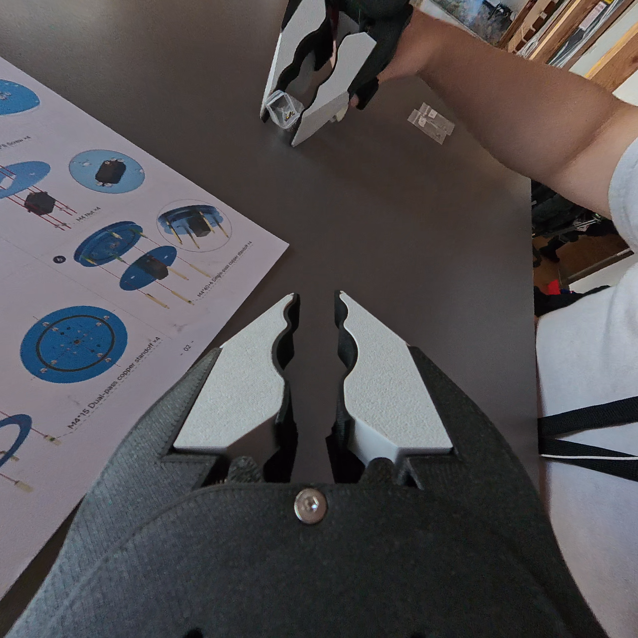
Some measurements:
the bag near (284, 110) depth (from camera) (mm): 240
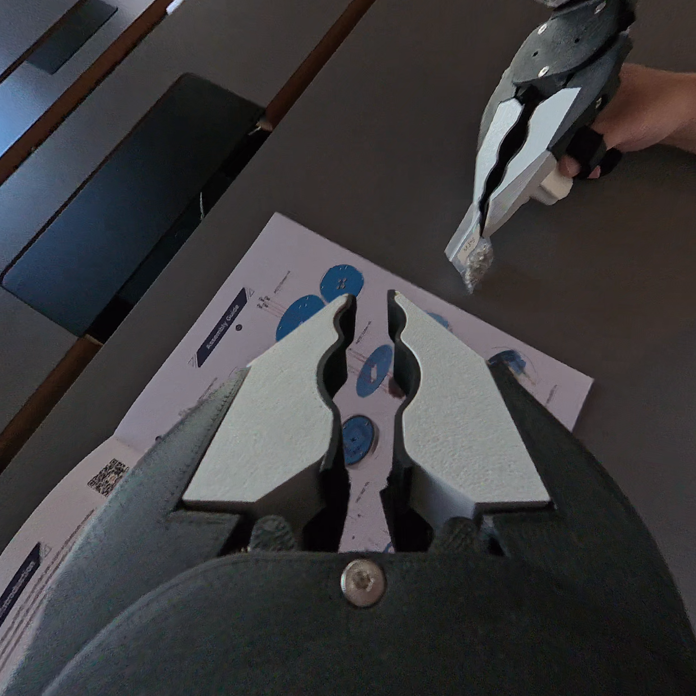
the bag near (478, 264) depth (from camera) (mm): 265
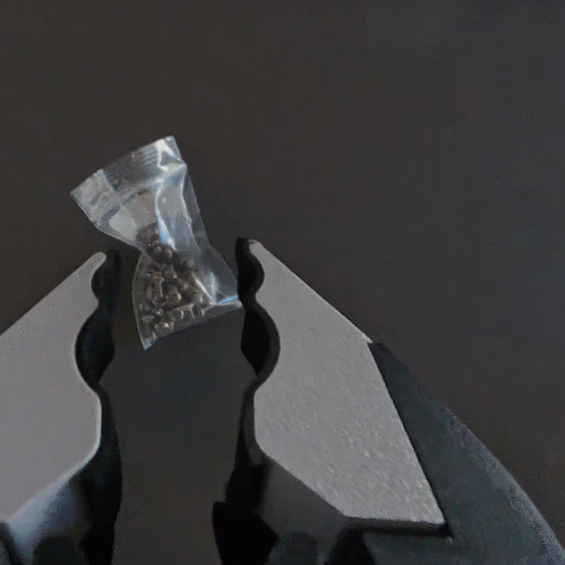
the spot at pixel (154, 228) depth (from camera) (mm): 135
